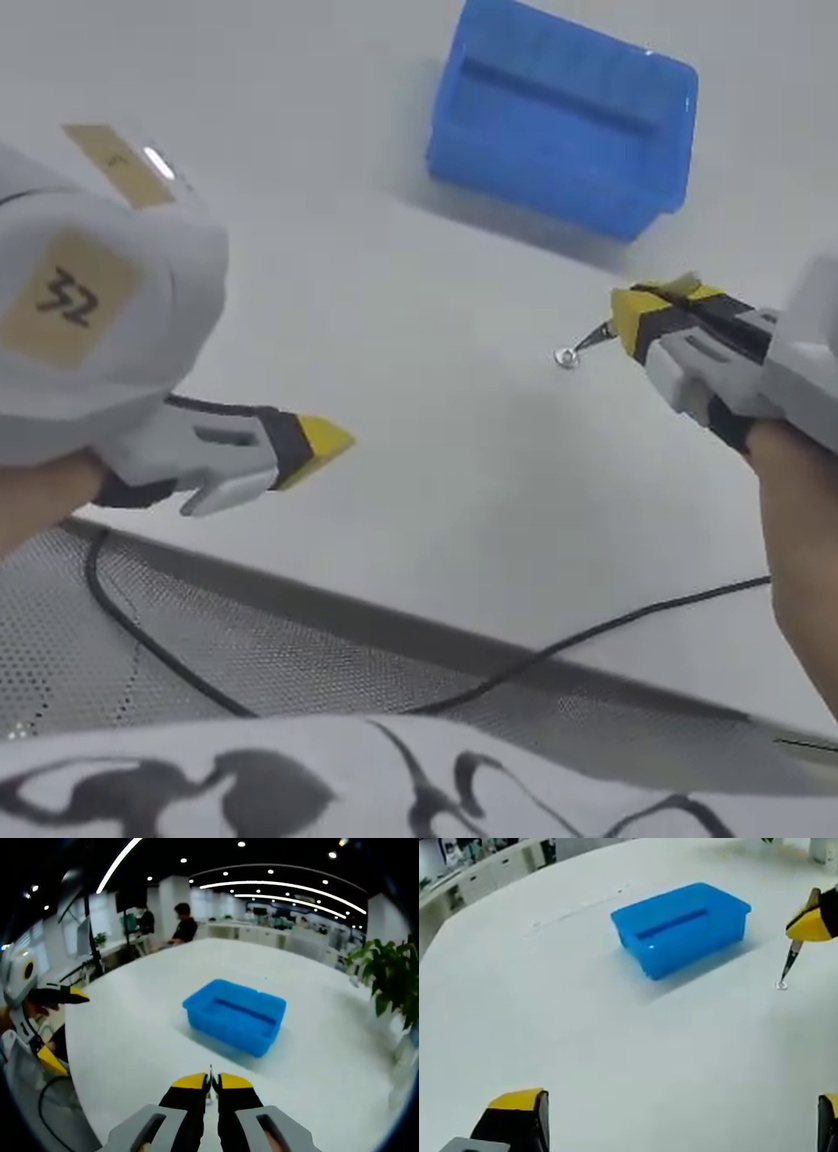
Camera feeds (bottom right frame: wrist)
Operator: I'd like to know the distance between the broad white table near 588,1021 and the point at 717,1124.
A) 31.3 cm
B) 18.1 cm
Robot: B) 18.1 cm
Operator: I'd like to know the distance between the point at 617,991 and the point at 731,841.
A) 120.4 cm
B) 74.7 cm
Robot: B) 74.7 cm
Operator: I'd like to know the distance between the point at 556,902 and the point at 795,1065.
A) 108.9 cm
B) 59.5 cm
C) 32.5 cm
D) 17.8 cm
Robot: B) 59.5 cm
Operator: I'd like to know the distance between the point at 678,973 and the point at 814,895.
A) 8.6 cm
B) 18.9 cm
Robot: B) 18.9 cm
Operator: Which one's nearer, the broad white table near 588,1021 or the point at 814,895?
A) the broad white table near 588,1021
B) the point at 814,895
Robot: B) the point at 814,895
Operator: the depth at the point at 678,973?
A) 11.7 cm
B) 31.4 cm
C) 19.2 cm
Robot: B) 31.4 cm
